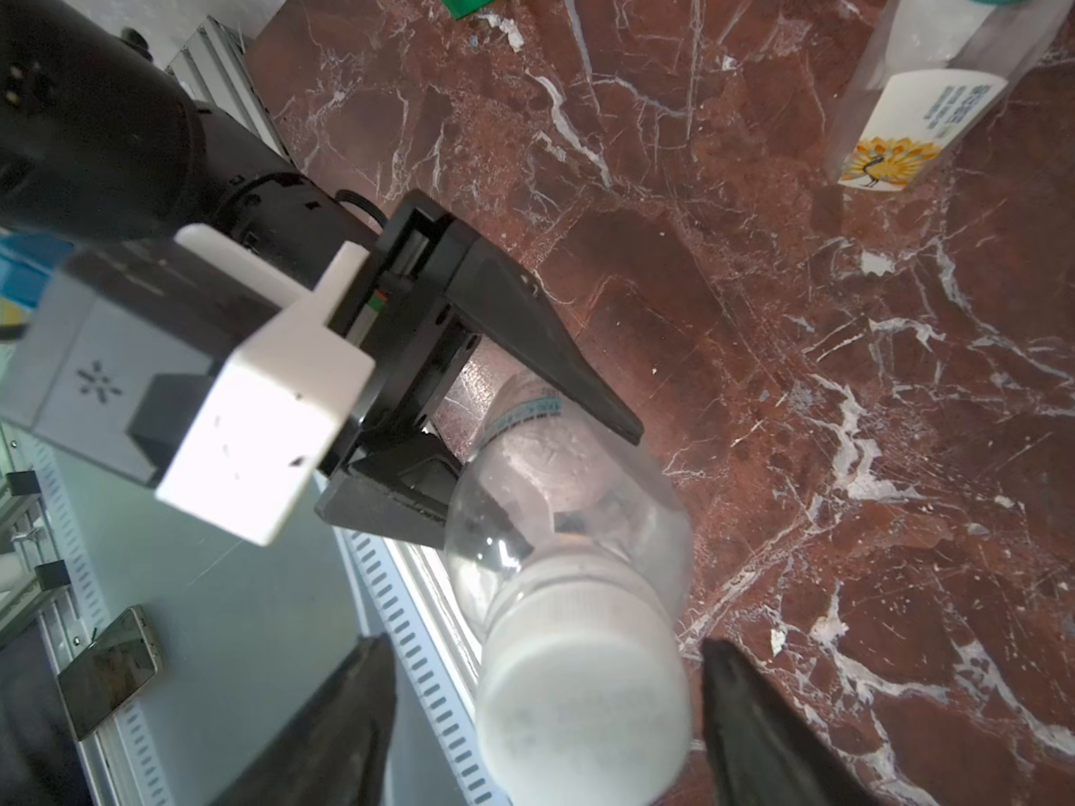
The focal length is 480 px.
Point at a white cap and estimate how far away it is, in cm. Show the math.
Pixel: (584, 687)
Opposite edges: (478, 691), (689, 691)
Span in pixels = 689 − 478 = 211 px
Real span ≈ 3.6 cm
Depth = focal length × real span ÷ span in pixels = 480 × 3.6 ÷ 211 = 8.2 cm
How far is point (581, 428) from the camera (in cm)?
13.3
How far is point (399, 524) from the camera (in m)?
0.160
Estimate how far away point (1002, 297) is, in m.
0.296
